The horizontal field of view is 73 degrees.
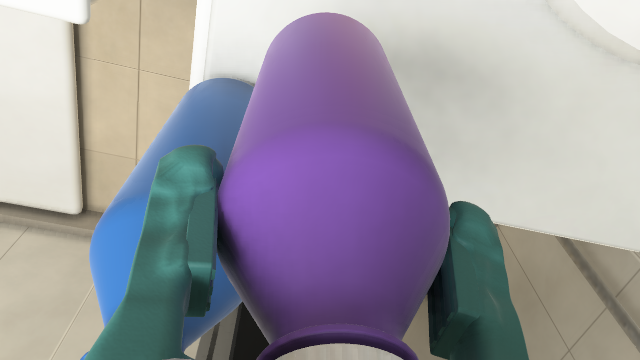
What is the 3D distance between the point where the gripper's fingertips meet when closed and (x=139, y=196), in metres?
0.11

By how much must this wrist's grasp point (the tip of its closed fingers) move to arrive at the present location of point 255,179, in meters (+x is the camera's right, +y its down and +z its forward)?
(-0.016, -0.008, -0.031)

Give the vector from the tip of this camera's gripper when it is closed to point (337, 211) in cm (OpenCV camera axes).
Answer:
(0.1, -0.2, -3.9)

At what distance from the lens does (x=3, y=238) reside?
1.42m

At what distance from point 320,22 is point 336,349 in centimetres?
14.2

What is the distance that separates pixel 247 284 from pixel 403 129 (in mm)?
51

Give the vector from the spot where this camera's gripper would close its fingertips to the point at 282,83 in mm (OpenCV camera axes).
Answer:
(-13, -36, 3)

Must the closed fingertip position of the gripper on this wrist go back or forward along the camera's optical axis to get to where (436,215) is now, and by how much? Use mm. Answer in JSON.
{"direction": "back", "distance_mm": 27}

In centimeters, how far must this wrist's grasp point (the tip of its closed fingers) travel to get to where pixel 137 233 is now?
10.0

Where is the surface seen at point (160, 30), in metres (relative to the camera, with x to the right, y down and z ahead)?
(-0.456, -0.427, 1.239)

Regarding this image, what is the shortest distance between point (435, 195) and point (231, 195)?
4.5cm

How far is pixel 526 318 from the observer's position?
49.77 inches

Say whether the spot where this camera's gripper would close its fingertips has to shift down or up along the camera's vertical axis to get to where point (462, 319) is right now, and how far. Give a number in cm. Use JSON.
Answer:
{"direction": "down", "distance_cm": 2.2}

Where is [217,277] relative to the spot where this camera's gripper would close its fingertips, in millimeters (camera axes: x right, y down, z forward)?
(-47, 34, 65)

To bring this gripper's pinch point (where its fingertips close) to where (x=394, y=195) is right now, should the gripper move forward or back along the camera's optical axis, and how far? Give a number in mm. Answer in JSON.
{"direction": "back", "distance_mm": 34}

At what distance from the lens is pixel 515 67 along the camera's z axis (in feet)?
1.07

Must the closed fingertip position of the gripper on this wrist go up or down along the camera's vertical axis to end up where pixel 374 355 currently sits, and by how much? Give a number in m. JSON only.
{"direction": "down", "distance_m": 0.018}

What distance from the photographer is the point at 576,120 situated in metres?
0.35

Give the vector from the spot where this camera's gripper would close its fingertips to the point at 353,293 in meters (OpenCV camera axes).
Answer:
(0.004, 0.012, -0.046)

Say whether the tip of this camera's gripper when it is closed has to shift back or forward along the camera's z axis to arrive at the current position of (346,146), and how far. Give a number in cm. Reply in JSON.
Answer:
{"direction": "back", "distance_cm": 3.2}
